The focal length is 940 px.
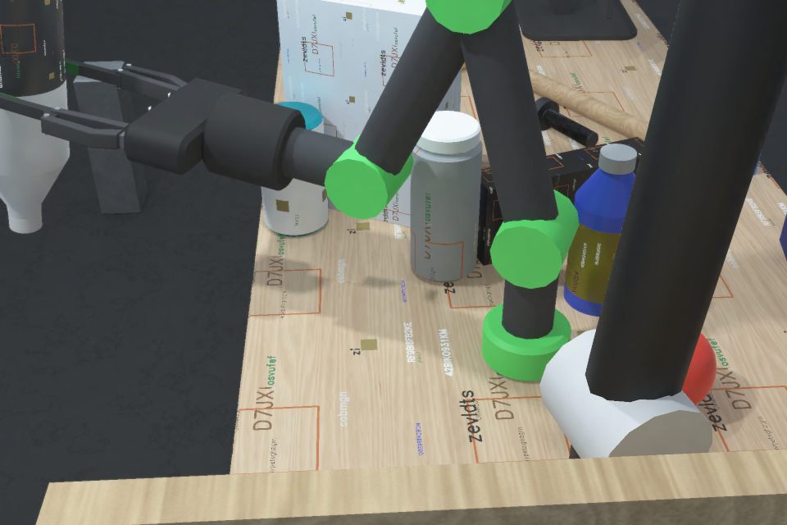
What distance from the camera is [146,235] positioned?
2187mm

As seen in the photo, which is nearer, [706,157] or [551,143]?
[706,157]

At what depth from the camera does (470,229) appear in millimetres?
852

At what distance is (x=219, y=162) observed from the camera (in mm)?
776

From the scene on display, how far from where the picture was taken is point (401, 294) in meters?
0.866

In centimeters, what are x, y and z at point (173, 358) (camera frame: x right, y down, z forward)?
(-43.0, 18.8, 182.6)

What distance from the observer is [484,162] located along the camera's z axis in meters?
1.027

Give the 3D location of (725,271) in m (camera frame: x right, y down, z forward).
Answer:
(0.317, 0.008, 0.893)

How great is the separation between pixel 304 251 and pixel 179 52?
2362 millimetres

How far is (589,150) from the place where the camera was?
0.914 m

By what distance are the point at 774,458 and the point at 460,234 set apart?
1.741 ft

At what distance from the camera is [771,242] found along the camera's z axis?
93.3cm

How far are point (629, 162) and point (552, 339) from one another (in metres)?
0.158

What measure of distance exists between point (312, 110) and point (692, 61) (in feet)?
1.851

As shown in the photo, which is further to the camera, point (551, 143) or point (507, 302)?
point (551, 143)

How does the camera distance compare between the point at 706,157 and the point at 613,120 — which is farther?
the point at 613,120

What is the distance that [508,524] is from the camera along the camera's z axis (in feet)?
1.043
